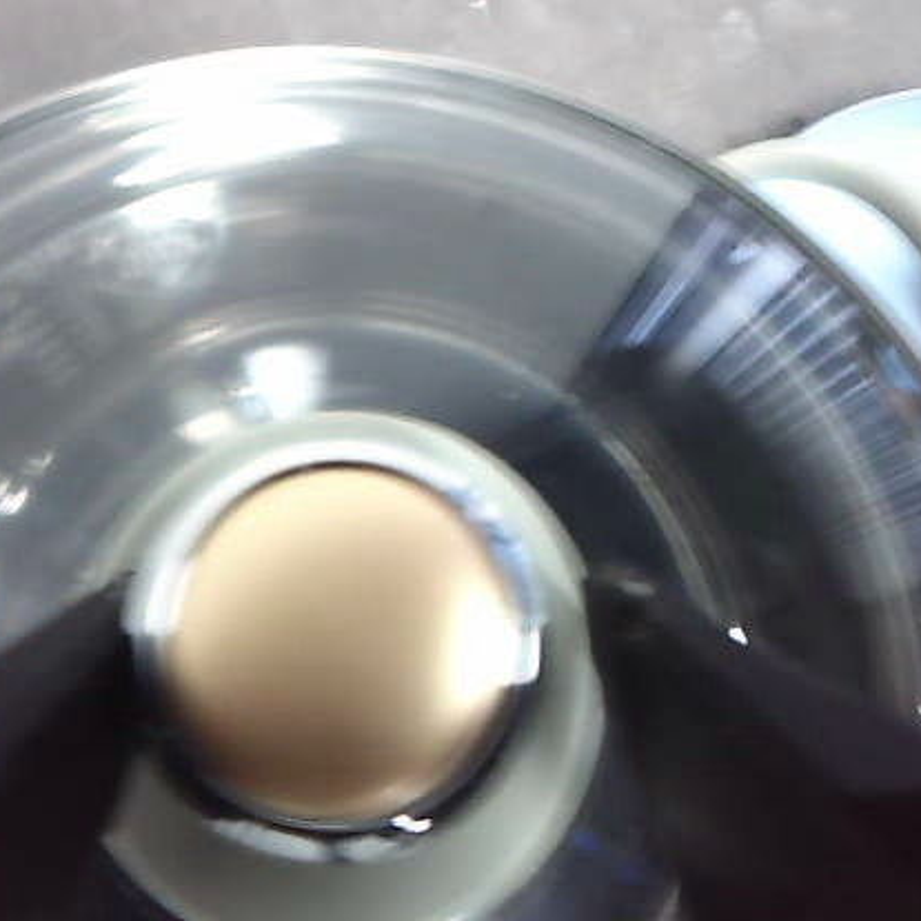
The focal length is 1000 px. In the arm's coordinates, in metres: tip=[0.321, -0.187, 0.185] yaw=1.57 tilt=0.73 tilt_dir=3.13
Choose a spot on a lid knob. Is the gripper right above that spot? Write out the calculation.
Lid knob: pixel (345, 638)
Spot straight below the gripper: (377, 593)
Gap right in the picture ≈ -0.004 m
Gap up in the picture ≈ -0.008 m
Picture right, in the arm's axes = (cos(yaw), sin(yaw)) = (cos(1.57), sin(1.57)) = (0.001, 1.000)
Picture up, in the arm's axes = (-sin(yaw), cos(yaw)) = (-1.000, 0.001)
Move = gap right × picture right + gap up × picture up = -0.004 × (0.001, 1.000) + (-0.008) × (-1.000, 0.001) = (0.008, -0.004) m
New position = tip + move = (0.321, -0.187) + (0.008, -0.004) = (0.329, -0.191) m
Length of the move = √(0.008² + (-0.004)²) = 0.009 m
Lined up (within 0.02 m)? 0.009 < 0.02, so yes
